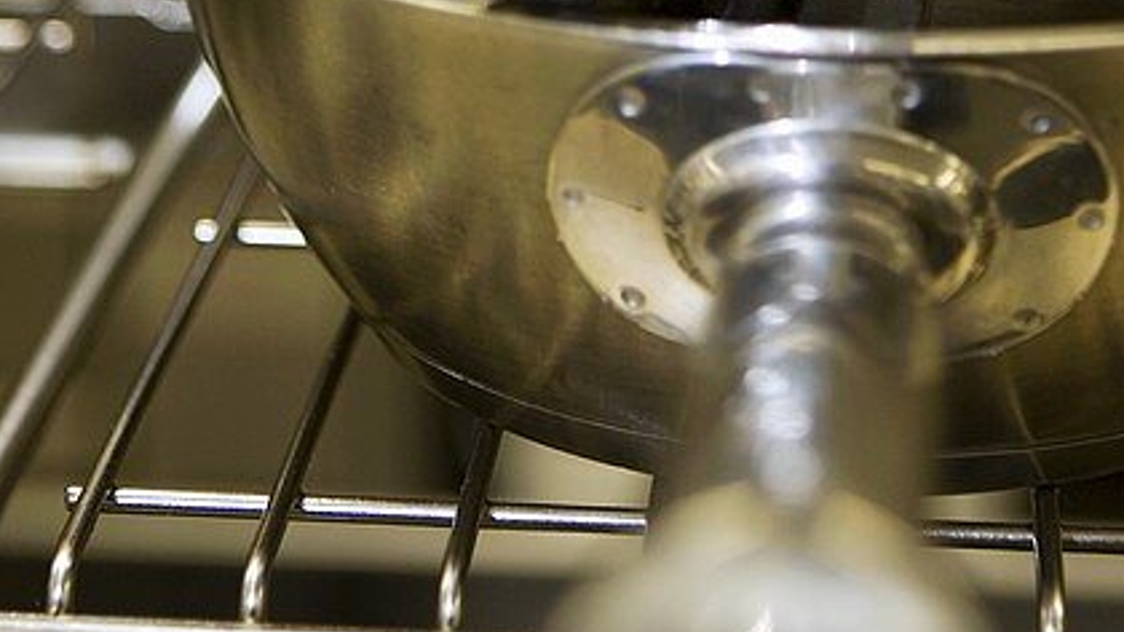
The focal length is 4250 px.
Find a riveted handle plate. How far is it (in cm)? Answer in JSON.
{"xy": [900, 100], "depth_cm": 61.7}
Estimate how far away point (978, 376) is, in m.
0.657
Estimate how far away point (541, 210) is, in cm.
65.2
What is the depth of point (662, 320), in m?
0.654
